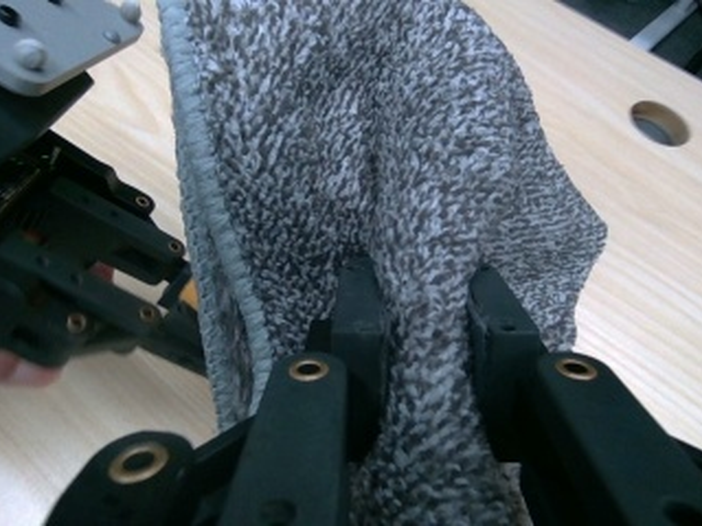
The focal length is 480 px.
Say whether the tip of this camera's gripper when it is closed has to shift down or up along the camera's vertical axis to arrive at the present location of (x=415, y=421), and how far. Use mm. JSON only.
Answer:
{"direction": "down", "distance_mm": 19}

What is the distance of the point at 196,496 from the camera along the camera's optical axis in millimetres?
62

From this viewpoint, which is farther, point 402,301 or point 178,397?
point 178,397

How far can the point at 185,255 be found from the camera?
18.9 centimetres

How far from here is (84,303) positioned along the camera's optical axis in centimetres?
14.8

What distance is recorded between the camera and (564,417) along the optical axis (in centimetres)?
5.9

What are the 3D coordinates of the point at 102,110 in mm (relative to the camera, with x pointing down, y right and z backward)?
(-97, -159, -310)

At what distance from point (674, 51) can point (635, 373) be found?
1.73 metres

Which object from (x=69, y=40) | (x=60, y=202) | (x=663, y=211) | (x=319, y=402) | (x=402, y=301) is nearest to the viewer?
(x=319, y=402)

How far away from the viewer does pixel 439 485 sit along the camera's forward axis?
0.07 m

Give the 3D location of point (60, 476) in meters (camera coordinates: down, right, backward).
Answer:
(0.091, -0.124, -0.208)

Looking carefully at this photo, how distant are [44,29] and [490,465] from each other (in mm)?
135

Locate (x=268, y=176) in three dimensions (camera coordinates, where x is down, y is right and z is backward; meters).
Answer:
(-0.017, -0.016, -0.092)

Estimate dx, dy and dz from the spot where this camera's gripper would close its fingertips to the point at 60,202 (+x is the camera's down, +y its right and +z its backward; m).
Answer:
(-0.027, -0.111, -0.051)

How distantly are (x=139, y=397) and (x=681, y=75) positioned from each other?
0.49 meters

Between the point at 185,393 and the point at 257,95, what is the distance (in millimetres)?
179

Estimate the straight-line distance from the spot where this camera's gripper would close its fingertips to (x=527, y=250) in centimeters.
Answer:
4.2

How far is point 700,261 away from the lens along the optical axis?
0.993ft

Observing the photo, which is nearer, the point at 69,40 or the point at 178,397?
the point at 69,40

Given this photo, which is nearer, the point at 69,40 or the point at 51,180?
the point at 69,40

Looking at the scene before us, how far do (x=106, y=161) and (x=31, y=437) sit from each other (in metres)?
0.16

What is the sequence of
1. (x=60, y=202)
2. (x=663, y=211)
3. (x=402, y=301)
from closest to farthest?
1. (x=402, y=301)
2. (x=60, y=202)
3. (x=663, y=211)

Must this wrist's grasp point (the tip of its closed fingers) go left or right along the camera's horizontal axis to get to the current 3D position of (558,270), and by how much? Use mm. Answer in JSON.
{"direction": "right", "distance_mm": 48}

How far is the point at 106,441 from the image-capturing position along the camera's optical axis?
0.22m

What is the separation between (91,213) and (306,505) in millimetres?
153

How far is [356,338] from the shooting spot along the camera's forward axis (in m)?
0.07

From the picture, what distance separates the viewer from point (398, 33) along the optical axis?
9.7 centimetres
